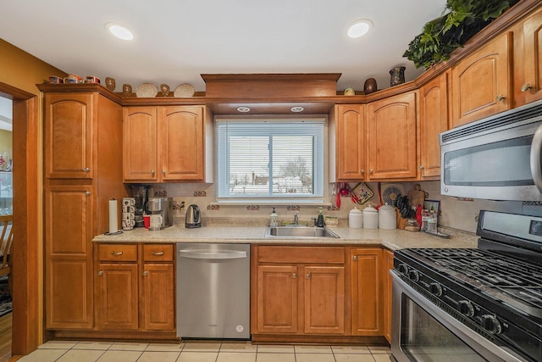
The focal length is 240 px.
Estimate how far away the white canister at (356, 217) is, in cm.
251.6
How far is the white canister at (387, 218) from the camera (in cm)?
241.2
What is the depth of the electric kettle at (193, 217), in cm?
248.4
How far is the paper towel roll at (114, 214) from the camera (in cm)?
217.2
